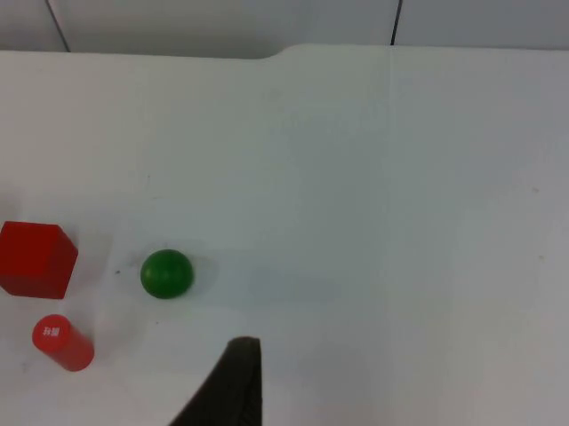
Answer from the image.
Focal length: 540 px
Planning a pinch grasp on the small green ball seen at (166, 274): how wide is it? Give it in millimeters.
45
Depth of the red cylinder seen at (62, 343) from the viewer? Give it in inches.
15.8
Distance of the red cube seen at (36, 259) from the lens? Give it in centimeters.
44.7
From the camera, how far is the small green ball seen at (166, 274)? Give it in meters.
0.455
